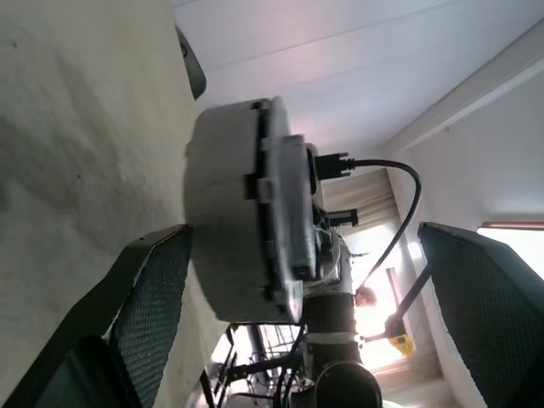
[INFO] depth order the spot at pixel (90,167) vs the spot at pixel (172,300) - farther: spot at pixel (90,167)
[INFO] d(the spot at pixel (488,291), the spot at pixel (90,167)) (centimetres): 22.5
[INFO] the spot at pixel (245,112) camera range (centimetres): 11.7
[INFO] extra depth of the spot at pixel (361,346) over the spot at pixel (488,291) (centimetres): 27.0
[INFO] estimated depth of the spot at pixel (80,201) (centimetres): 19.8
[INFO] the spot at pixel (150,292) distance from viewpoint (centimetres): 7.1
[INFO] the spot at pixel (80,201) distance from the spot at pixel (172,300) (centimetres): 14.5
